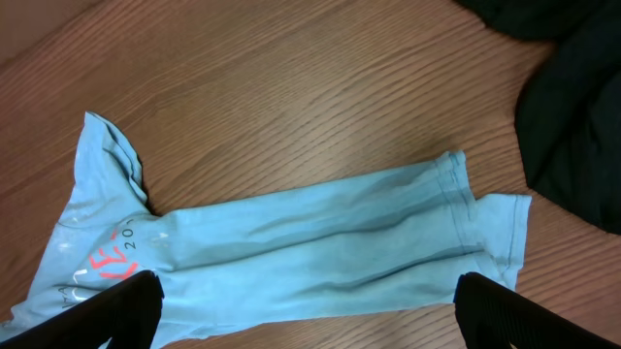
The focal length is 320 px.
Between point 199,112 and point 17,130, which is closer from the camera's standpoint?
point 199,112

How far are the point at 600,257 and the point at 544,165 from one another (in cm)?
12.5

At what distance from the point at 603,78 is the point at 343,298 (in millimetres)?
384

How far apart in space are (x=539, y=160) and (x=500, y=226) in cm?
8.7

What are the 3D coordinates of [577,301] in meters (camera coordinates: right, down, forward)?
(0.315, 0.149, 0.363)

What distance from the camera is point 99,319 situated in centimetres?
6.8

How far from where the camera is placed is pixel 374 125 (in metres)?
0.39

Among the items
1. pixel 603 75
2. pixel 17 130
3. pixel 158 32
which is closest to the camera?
pixel 603 75

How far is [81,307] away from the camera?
0.07 metres

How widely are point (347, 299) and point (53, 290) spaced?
403 mm

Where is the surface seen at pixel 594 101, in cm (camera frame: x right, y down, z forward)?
(30.4, -7.7, 33.1)

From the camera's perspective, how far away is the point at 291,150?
0.40 metres

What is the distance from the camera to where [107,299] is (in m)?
0.07

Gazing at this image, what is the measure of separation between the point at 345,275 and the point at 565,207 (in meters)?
0.26

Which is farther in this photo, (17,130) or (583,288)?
(17,130)

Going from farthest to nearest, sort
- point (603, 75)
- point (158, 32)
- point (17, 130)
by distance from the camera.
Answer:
1. point (17, 130)
2. point (158, 32)
3. point (603, 75)

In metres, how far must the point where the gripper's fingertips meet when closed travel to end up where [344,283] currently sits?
0.32

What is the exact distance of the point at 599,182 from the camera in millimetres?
340

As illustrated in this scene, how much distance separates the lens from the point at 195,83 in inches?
16.37

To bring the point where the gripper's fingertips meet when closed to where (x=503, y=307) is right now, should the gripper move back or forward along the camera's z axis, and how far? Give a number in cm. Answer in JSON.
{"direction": "back", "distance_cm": 2.2}

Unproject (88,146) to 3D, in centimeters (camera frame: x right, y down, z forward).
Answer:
(-30.2, -3.7, 43.0)

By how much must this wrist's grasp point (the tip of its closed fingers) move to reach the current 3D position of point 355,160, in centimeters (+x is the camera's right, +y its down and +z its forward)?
(5.9, -5.1, 29.6)

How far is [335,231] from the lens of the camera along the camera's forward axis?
398 millimetres

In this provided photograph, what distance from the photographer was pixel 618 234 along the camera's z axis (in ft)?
1.10

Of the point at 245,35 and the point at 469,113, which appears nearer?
the point at 469,113

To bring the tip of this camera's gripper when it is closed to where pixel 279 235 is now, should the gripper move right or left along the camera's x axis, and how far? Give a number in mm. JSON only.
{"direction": "left", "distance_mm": 36}

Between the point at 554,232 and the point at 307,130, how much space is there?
0.32 metres
